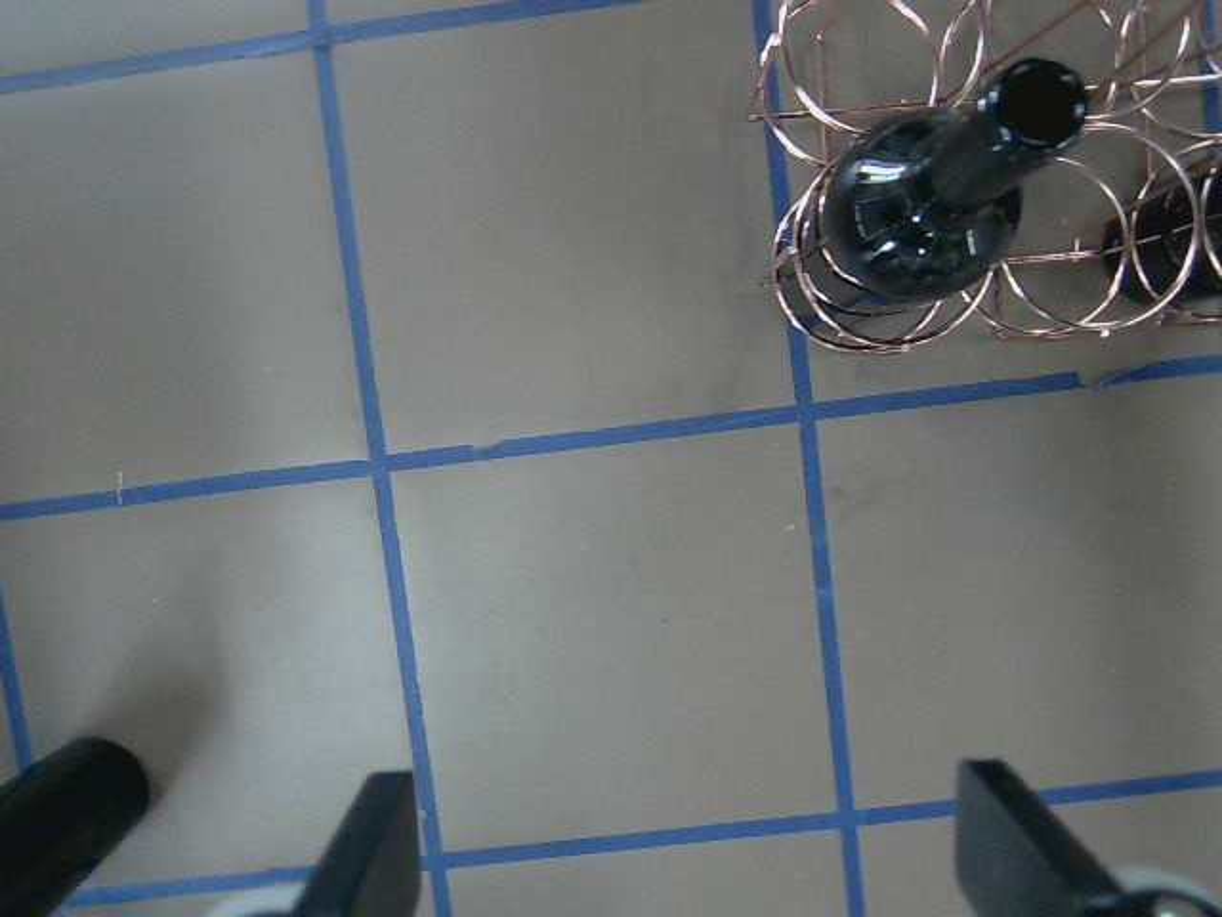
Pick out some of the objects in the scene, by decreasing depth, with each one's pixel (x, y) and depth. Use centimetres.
black cylinder: [62, 816], 45.4 cm
dark glass bottle: [1163, 224], 40.6 cm
dark glass bottle: [927, 201], 30.4 cm
black cylinder: [1033, 109], 23.6 cm

